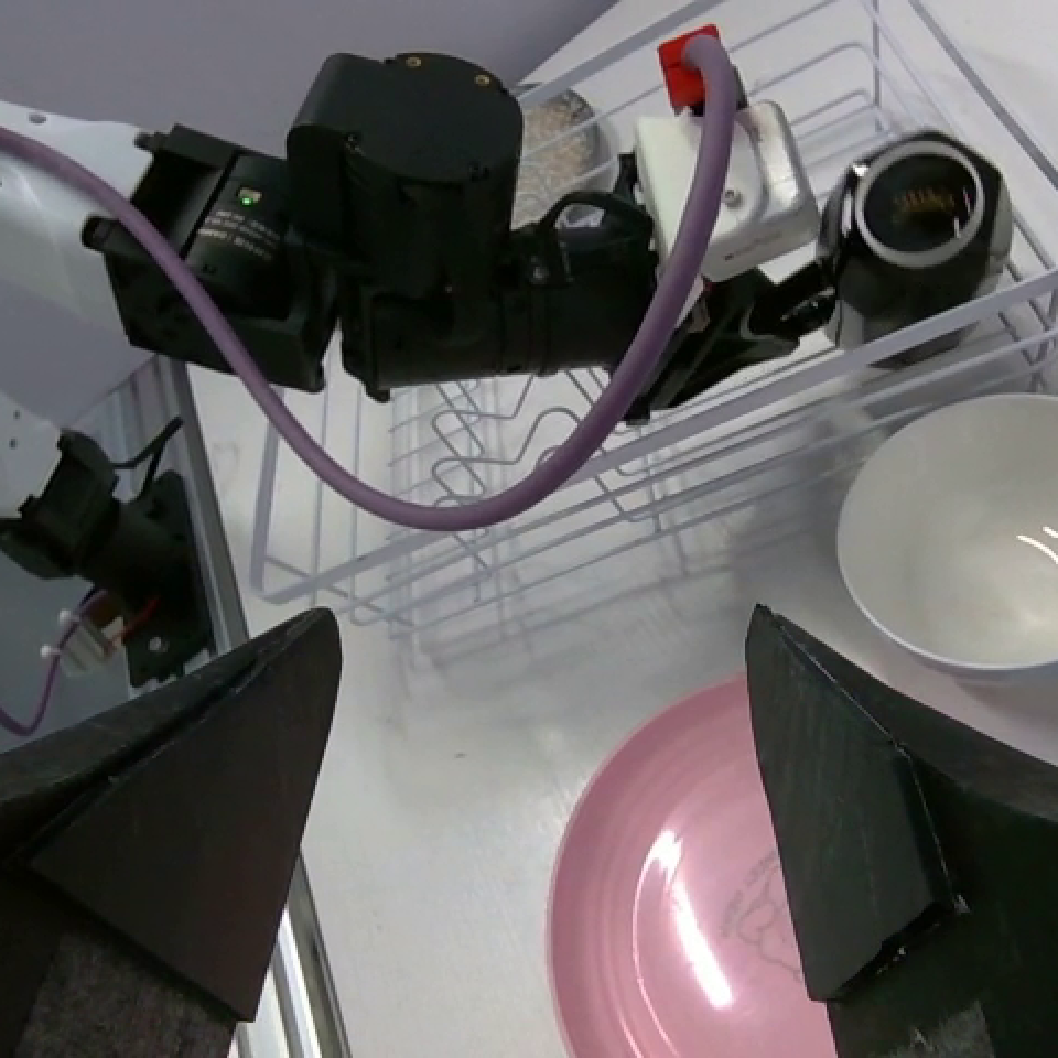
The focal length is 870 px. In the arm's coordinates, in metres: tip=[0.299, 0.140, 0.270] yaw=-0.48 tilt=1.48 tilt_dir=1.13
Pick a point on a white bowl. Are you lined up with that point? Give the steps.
White bowl: at (1010, 530)
Going straight down, the gripper lands at: (855, 903)
Gap right in the picture ~ 0.093 m
Gap up in the picture ~ 0.137 m
Picture right, in the arm's axes = (cos(yaw), sin(yaw)) = (cos(-0.48), sin(-0.48)) = (0.887, -0.462)
Picture up, in the arm's axes = (-sin(yaw), cos(yaw)) = (0.462, 0.887)
Move = gap right * picture right + gap up * picture up = 0.093 * (0.887, -0.462) + 0.137 * (0.462, 0.887) = (0.146, 0.079) m
Goal = tip + move = (0.299, 0.140) + (0.146, 0.079) = (0.445, 0.219) m
Length of the move = sqrt(0.146**2 + 0.079**2) = 0.166 m
Lined up (within 0.02 m)? 0.166 >= 0.02, so no
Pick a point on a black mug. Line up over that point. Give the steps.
Black mug: at (918, 214)
Going straight down, the gripper lands at: (855, 903)
Gap right in the picture ~ 0.089 m
Gap up in the picture ~ 0.213 m
Picture right, in the arm's axes = (cos(yaw), sin(yaw)) = (cos(-0.48), sin(-0.48)) = (0.887, -0.462)
Picture up, in the arm's axes = (-sin(yaw), cos(yaw)) = (0.462, 0.887)
Move = gap right * picture right + gap up * picture up = 0.089 * (0.887, -0.462) + 0.213 * (0.462, 0.887) = (0.177, 0.148) m
Goal = tip + move = (0.299, 0.140) + (0.177, 0.148) = (0.476, 0.288) m
Length of the move = sqrt(0.177**2 + 0.148**2) = 0.231 m
Lined up before moving (within 0.02 m)? 0.231 >= 0.02, so no
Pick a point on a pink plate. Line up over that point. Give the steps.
Pink plate: at (673, 953)
Going straight down, the gripper lands at: (855, 903)
Gap right in the picture ~ -0.077 m
Gap up in the picture ~ -0.013 m
Picture right, in the arm's axes = (cos(yaw), sin(yaw)) = (cos(-0.48), sin(-0.48)) = (0.887, -0.462)
Picture up, in the arm's axes = (-sin(yaw), cos(yaw)) = (0.462, 0.887)
Move = gap right * picture right + gap up * picture up = -0.077 * (0.887, -0.462) + (-0.013) * (0.462, 0.887) = (-0.074, 0.024) m
Goal = tip + move = (0.299, 0.140) + (-0.074, 0.024) = (0.225, 0.164) m
Length of the move = sqrt((-0.074)**2 + 0.024**2) = 0.078 m
Lined up before moving (within 0.02 m)? 0.078 >= 0.02, so no
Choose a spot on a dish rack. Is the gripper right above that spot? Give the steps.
Dish rack: at (737, 468)
Going straight down, the gripper lands at: (855, 903)
Gap right in the picture ~ -0.024 m
Gap up in the picture ~ 0.224 m
Picture right, in the arm's axes = (cos(yaw), sin(yaw)) = (cos(-0.48), sin(-0.48)) = (0.887, -0.462)
Picture up, in the arm's axes = (-sin(yaw), cos(yaw)) = (0.462, 0.887)
Move = gap right * picture right + gap up * picture up = -0.024 * (0.887, -0.462) + 0.224 * (0.462, 0.887) = (0.082, 0.210) m
Goal = tip + move = (0.299, 0.140) + (0.082, 0.210) = (0.381, 0.350) m
Length of the move = sqrt(0.082**2 + 0.210**2) = 0.225 m
Lined up (within 0.02 m)? 0.225 >= 0.02, so no
